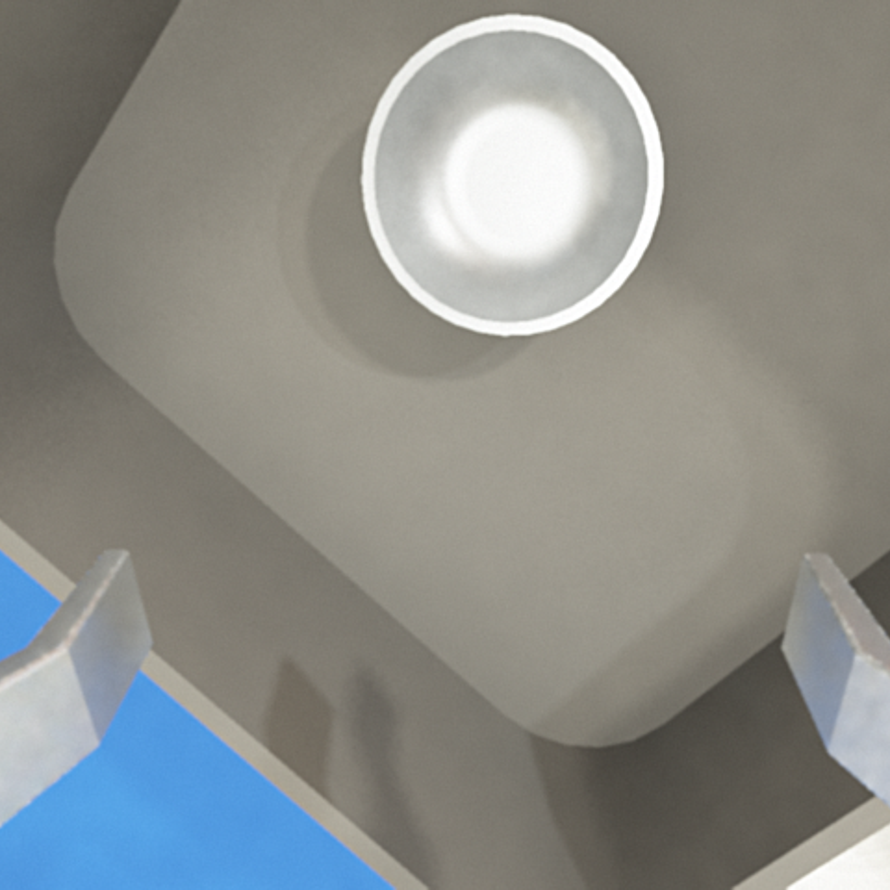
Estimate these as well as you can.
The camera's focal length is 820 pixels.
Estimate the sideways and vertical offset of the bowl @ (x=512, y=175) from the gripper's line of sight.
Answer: I'd say 0.010 meters to the right and 0.039 meters up.
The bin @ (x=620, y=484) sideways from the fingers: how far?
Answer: Just about 0.045 meters to the right.
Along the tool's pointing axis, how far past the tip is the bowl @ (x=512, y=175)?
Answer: 0.140 meters.
